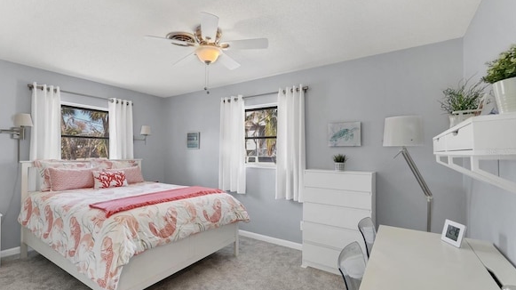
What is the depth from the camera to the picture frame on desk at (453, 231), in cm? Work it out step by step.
Edges: (456, 222), (449, 244)
Real span parallel to the image plane ≈ 14.3 cm
Span in pixels = √((456 - 449)² + (244 - 222)²) = 23 px
Focal length ≈ 270 px
Distance from the camera = focal length · real span / span in pixels = 270 · 14.3 / 23 = 167.9 cm
